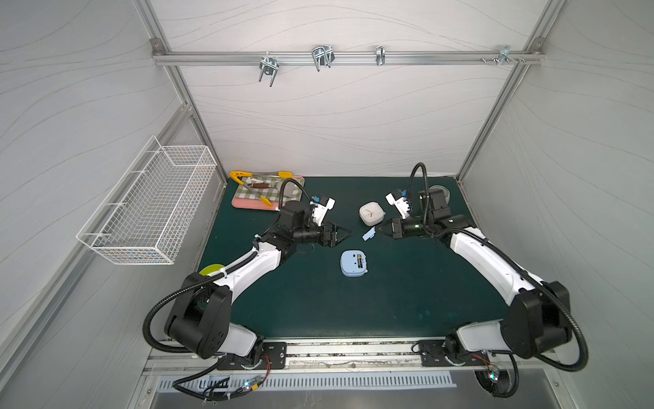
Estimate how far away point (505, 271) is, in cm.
47.7
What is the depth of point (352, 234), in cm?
75.6
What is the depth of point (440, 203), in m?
0.663
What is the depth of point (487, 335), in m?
0.554
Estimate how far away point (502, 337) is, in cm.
48.1
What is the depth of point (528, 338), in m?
0.427
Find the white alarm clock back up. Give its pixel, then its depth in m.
(372, 213), 1.063 m
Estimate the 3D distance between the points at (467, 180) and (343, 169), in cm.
62.0
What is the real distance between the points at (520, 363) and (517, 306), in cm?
49.8
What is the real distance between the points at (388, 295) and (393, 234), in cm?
28.9
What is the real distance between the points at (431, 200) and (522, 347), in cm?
34.4
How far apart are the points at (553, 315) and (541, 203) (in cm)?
48.0
